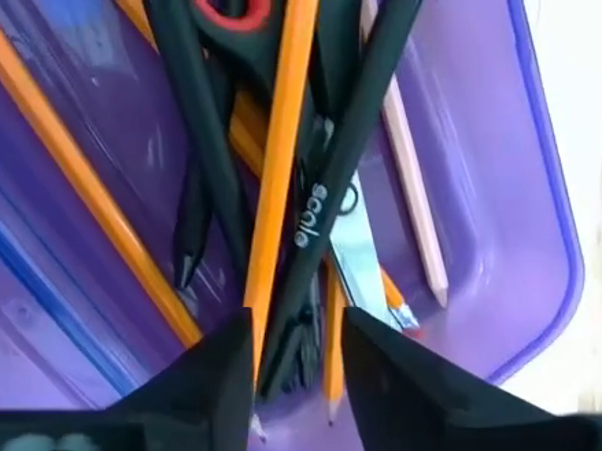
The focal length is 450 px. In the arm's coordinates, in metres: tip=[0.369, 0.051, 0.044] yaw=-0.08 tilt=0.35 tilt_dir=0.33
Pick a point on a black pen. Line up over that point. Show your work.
Black pen: at (303, 239)
Where the gripper would land: (275, 303)
Offset right in the picture ≈ 0.008 m
Offset up in the picture ≈ 0.019 m
Picture right, in the arm's axes = (cos(yaw), sin(yaw)) = (cos(-0.08), sin(-0.08)) = (0.997, -0.080)
Picture up, in the arm's axes = (-sin(yaw), cos(yaw)) = (0.080, 0.997)
Move = offset right * picture right + offset up * picture up = 0.008 * (0.997, -0.080) + 0.019 * (0.080, 0.997) = (0.009, 0.018) m
Target = tip + move = (0.369, 0.051) + (0.009, 0.018) = (0.378, 0.069) m
Length of the move = sqrt(0.009^2 + 0.018^2) = 0.02012 m
Lined up before moving (within 0.02 m)? 0.02012 >= 0.02, so no
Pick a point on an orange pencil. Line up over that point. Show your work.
Orange pencil: at (280, 152)
Where the gripper would land: (275, 303)
Offset right in the picture ≈ -0.003 m
Offset up in the picture ≈ 0.042 m
Picture right, in the arm's axes = (cos(yaw), sin(yaw)) = (cos(-0.08), sin(-0.08)) = (0.997, -0.080)
Picture up, in the arm's axes = (-sin(yaw), cos(yaw)) = (0.080, 0.997)
Move = offset right * picture right + offset up * picture up = -0.003 * (0.997, -0.080) + 0.042 * (0.080, 0.997) = (0.000, 0.042) m
Target = tip + move = (0.369, 0.051) + (0.000, 0.042) = (0.369, 0.093) m
Length of the move = sqrt(0.000^2 + 0.042^2) = 0.042 m
Lined up before moving (within 0.02 m)? 0.042 >= 0.02, so no
